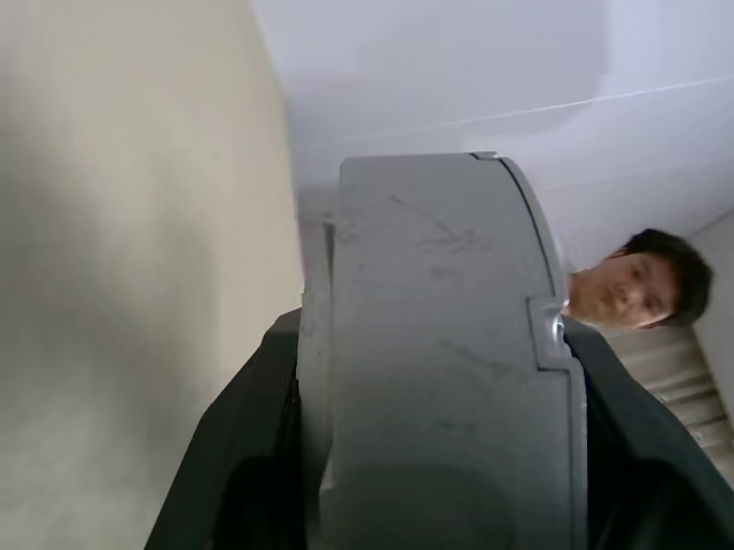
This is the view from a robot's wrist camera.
How far back from the lens is the surface at column 470, row 375?
A. 10 mm B. 18 mm C. 32 mm D. 60 mm
D

Find the depth of the surface at column 491, row 193.
A. 78 mm B. 138 mm C. 431 mm D. 244 mm
A

Estimate the distance from the camera to the housing at pixel column 442, row 367.
A. 108 mm B. 60 mm
B

depth check: the surface at column 365, row 279 vs the surface at column 712, row 114, which is farther
A. the surface at column 712, row 114 B. the surface at column 365, row 279
A

depth from camera for the surface at column 486, row 158
A. 516 mm B. 284 mm C. 86 mm D. 156 mm
C

